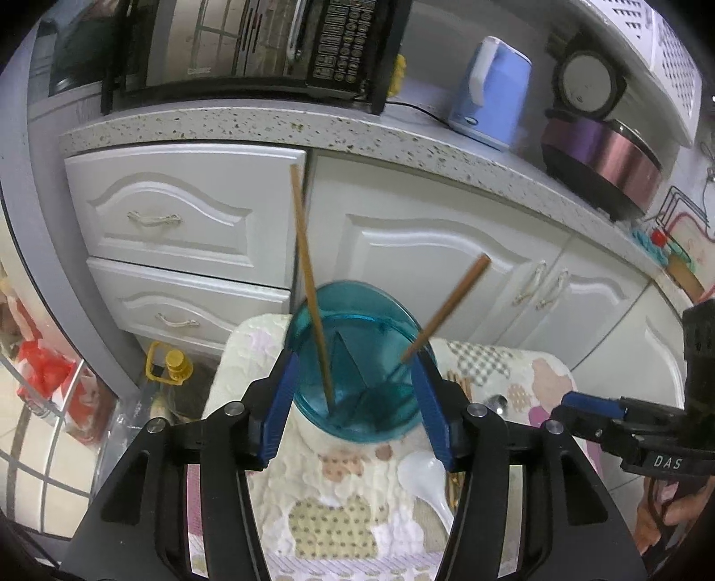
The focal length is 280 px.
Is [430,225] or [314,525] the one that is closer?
[314,525]

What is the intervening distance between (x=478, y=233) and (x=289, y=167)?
27.7cm

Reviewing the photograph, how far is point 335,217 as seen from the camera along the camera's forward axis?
361 mm

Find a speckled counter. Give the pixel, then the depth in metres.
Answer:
[277,121], 0.253 metres

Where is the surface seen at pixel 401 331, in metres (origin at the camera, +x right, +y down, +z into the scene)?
(0.042, 0.034, 0.237)

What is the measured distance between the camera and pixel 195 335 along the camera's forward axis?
0.48 m

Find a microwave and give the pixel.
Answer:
[250,45]

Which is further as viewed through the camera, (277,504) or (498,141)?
(498,141)

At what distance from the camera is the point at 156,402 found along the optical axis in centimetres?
59.4

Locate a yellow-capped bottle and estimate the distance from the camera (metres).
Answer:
(172, 362), 0.427 metres

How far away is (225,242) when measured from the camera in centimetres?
35.9

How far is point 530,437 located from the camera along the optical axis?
6.5 cm

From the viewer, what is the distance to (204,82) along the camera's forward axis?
286 mm

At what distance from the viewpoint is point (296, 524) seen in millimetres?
183

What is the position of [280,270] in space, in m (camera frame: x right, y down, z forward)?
(-0.107, -0.033, 0.396)

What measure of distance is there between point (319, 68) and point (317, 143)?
14.5cm

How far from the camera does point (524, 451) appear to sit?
0.203 feet

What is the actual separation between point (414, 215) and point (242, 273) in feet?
0.88

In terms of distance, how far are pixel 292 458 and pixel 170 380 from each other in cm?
35.4

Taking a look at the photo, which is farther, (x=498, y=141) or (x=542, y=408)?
(x=498, y=141)
